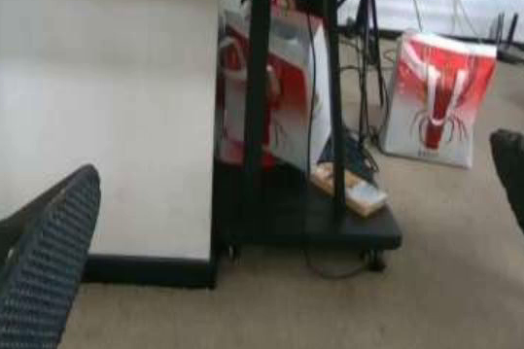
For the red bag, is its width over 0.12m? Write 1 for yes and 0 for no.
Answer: 1
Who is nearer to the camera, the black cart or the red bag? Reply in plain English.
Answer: Measured from the camera, the closer of the black cart and the red bag is the black cart.
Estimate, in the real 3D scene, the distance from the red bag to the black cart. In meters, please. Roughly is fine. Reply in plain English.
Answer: From the red bag to the black cart it is 0.7m.
